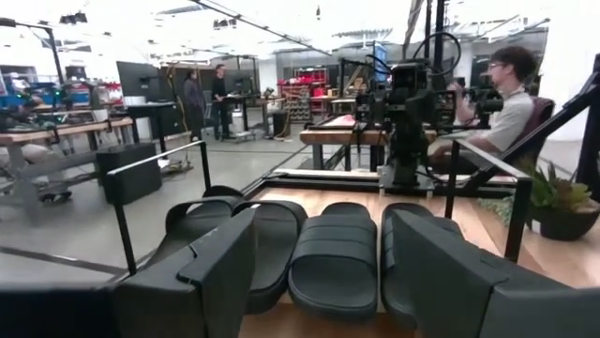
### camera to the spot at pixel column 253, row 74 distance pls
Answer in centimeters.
539.9

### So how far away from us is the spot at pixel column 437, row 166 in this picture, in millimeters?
744

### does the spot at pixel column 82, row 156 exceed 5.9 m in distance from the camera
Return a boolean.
False

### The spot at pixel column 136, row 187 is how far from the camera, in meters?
3.411

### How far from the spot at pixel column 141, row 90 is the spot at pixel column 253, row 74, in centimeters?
198.7

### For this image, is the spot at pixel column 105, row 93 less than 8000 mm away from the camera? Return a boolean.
True

